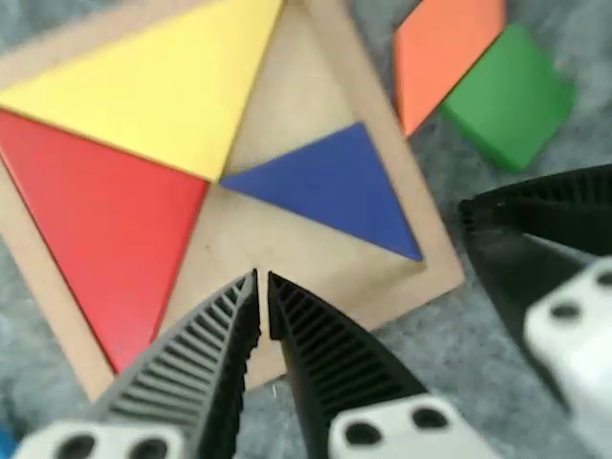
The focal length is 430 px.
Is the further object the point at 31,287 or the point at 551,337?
the point at 31,287

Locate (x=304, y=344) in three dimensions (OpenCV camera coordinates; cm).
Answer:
(0.0, 2.6, 10.0)

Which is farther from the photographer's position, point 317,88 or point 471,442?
point 317,88

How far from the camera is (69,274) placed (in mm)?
127

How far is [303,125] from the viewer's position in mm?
139

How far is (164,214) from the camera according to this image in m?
0.130

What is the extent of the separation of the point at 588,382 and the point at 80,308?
0.128 metres

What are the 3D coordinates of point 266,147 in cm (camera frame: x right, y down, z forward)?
(-1.2, -2.7, 13.9)

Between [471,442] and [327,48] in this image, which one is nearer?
[471,442]

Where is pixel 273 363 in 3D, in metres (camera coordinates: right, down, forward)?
(-0.010, 0.043, 0.139)

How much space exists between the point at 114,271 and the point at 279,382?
63 millimetres

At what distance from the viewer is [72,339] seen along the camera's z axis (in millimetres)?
130

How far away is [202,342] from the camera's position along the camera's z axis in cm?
9.8

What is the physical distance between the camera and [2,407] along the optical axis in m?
0.135

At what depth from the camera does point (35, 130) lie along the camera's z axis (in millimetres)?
126

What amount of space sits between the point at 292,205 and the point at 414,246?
0.041m

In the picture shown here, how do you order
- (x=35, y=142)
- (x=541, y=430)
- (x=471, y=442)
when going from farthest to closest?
(x=541, y=430) > (x=35, y=142) > (x=471, y=442)

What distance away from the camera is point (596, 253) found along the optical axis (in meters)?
0.117

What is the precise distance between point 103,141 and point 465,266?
0.122 meters

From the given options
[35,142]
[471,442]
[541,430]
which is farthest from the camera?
[541,430]

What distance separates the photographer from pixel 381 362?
3.56 inches

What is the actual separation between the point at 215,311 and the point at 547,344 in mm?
72

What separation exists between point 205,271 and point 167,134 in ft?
0.143
